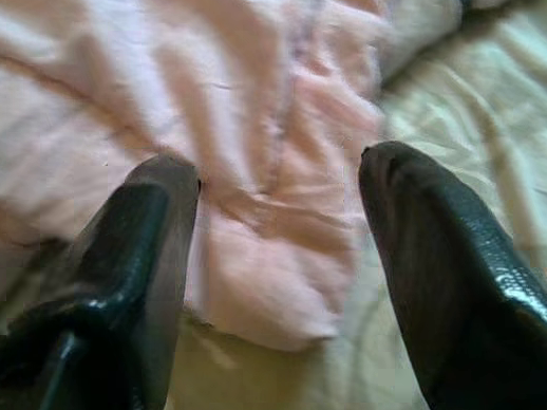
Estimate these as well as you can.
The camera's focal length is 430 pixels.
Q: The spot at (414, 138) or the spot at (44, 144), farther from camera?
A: the spot at (414, 138)
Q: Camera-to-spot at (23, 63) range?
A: 6.9 inches
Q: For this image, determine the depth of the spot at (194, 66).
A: 7.6 inches
